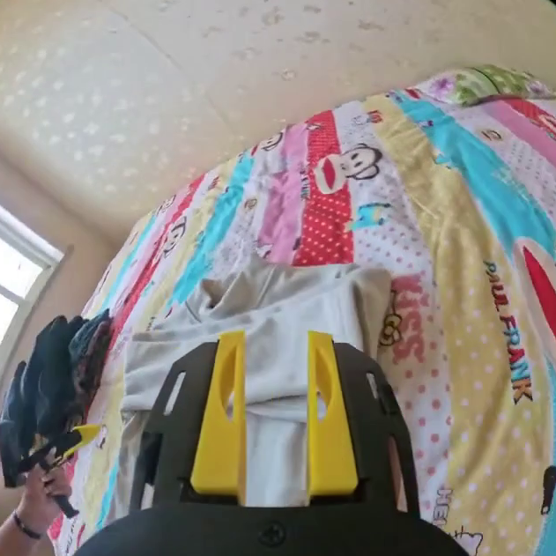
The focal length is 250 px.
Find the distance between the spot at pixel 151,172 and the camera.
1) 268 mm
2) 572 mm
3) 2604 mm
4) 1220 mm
4
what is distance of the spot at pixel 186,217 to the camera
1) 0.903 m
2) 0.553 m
1
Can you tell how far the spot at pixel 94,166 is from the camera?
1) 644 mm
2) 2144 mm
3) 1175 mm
3
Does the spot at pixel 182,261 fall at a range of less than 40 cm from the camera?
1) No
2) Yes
1
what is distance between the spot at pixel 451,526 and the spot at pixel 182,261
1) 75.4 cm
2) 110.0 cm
1
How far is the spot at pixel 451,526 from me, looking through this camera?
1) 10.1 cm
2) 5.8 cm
1
